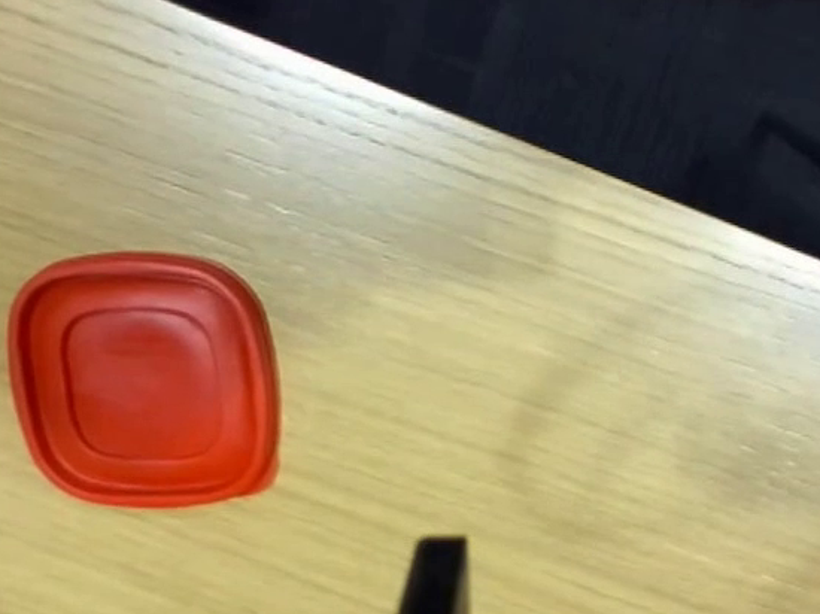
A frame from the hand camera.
width of the red lid: 116 millimeters
depth at the red lid: 477 millimeters
